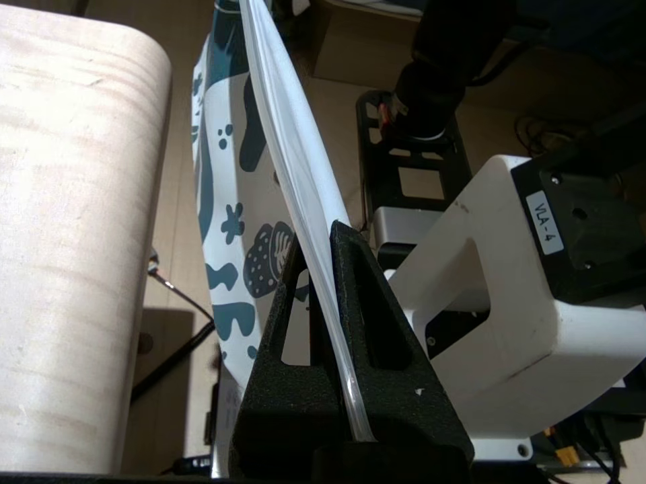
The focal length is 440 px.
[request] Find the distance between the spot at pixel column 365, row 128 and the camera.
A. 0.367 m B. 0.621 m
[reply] B
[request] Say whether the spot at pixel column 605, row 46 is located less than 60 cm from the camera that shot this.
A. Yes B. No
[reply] B
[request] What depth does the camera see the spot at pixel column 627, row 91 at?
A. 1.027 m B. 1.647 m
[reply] B
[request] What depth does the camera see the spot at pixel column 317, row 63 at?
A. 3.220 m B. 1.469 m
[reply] B
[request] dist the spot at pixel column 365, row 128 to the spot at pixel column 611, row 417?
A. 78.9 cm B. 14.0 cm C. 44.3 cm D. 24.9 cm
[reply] C
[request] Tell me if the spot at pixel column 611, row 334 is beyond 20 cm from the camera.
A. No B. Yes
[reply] B
